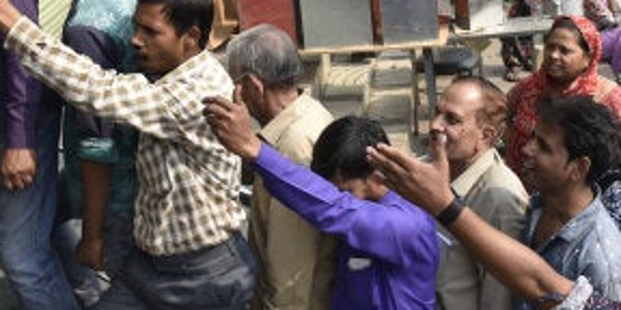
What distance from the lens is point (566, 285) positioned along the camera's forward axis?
2380 mm

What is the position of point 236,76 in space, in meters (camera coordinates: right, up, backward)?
(-0.21, 0.23, -3.35)

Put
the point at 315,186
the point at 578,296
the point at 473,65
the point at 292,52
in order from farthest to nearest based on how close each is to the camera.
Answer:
the point at 473,65, the point at 292,52, the point at 315,186, the point at 578,296

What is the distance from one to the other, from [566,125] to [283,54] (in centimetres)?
85

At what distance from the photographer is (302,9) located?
5.89 metres

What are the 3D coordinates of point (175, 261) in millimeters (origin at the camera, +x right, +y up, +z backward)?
(-372, -295, -3233)

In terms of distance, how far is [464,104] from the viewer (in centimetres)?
336

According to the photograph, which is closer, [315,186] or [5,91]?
[315,186]

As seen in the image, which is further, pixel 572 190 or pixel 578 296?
pixel 572 190

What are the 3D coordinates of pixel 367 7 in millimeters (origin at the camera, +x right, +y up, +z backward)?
(293, 758, -5865)

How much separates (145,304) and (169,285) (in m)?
0.16

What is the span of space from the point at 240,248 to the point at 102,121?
0.53 metres

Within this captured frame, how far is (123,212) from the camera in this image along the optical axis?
135 inches

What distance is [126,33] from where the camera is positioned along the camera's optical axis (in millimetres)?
3337

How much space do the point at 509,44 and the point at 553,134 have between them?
4967 millimetres

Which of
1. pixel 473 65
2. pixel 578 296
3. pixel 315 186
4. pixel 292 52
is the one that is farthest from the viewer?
pixel 473 65

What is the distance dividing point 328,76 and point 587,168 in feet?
16.2

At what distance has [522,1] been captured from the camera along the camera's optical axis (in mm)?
7861

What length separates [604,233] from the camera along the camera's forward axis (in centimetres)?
294

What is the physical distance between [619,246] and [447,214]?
0.73m

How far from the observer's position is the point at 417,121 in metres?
7.05

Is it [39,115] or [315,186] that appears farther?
[39,115]

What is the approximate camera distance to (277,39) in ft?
10.9
